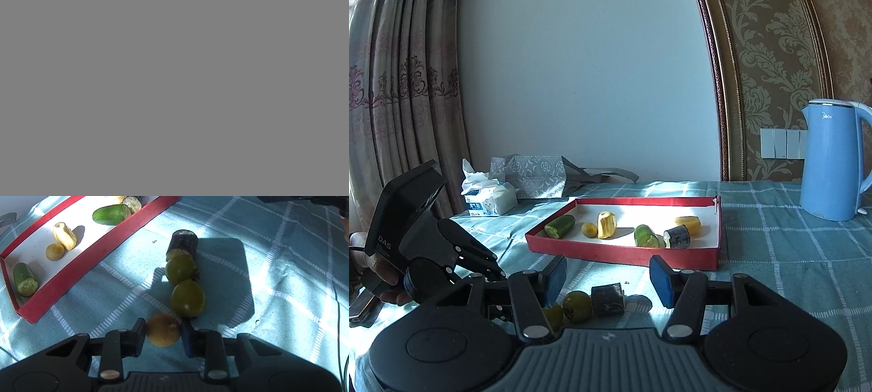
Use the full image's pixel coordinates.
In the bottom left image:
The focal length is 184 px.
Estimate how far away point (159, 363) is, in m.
0.152
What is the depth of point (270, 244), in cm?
23.0
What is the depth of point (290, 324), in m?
0.157
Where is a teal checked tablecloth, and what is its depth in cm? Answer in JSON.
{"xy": [256, 225], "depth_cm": 25.8}
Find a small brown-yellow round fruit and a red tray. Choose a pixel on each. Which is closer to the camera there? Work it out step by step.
Small brown-yellow round fruit: at (163, 333), depth ≈ 13.7 cm
Red tray: at (76, 279), depth ≈ 21.6 cm
Compare the depths: 13.7 < 21.6
Answer: small brown-yellow round fruit
